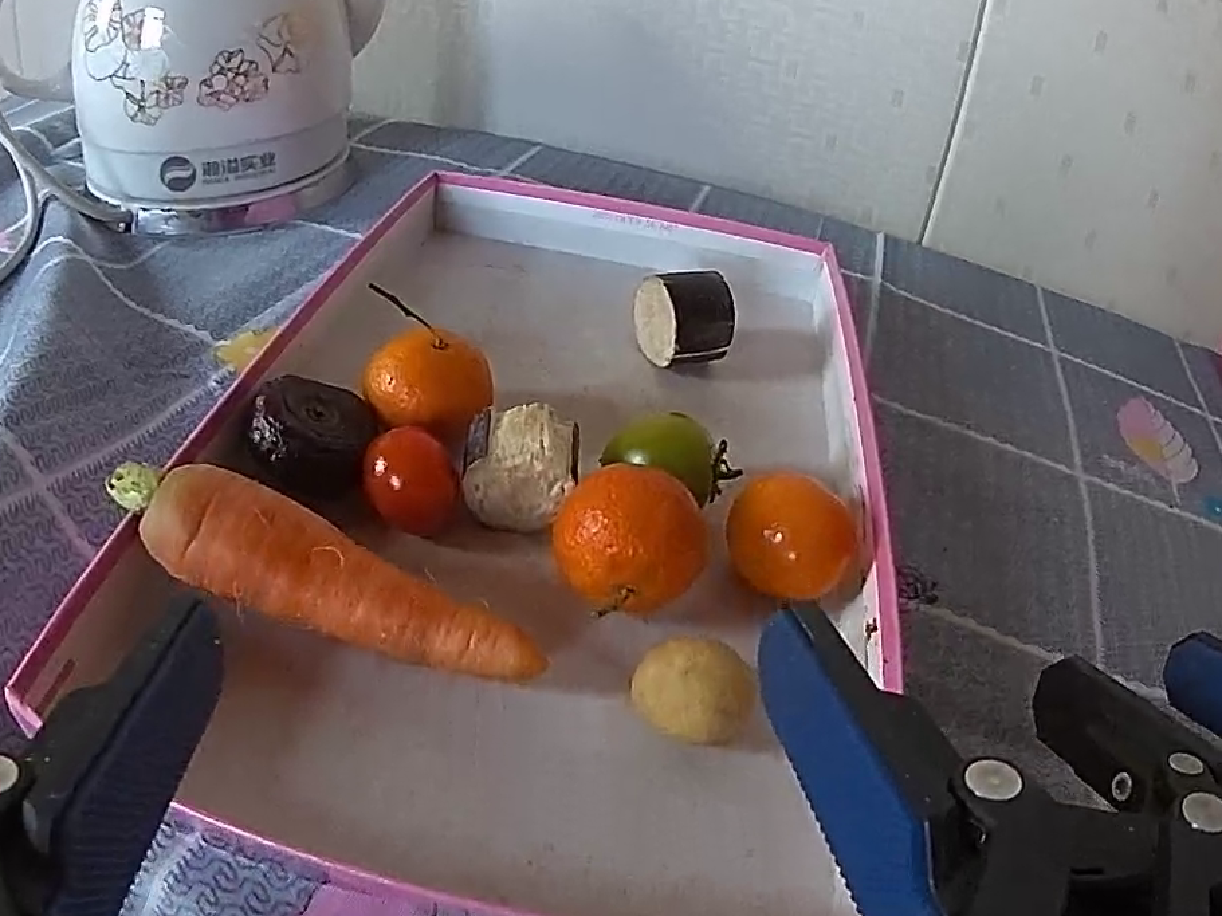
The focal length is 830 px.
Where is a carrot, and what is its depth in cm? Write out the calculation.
Position in the image: (336, 581)
Edge pixels: (321, 636), (366, 547)
Size in the image = sqrt((366 - 321)**2 + (636 - 547)**2) = 100 px
True size ~ 2.4 cm
Depth = focal length * true size / size in the image = 830 * 2.4 / 100 = 19.9 cm
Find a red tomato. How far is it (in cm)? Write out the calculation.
Position in the image: (412, 476)
Edge pixels: (411, 427), (411, 533)
Size in the image = 533 - 427 = 106 px
True size ~ 2.9 cm
Depth = focal length * true size / size in the image = 830 * 2.9 / 106 = 22.7 cm
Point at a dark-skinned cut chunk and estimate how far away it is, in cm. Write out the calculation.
Position in the image: (687, 319)
Edge pixels: (681, 271), (686, 363)
Size in the image = sqrt((686 - 681)**2 + (363 - 271)**2) = 92 px
True size ~ 3.4 cm
Depth = focal length * true size / size in the image = 830 * 3.4 / 92 = 30.7 cm
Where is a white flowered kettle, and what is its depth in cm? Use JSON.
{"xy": [208, 65], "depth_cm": 33.5}
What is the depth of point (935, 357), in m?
0.330
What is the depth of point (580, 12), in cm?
45.2
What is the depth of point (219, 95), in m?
0.344
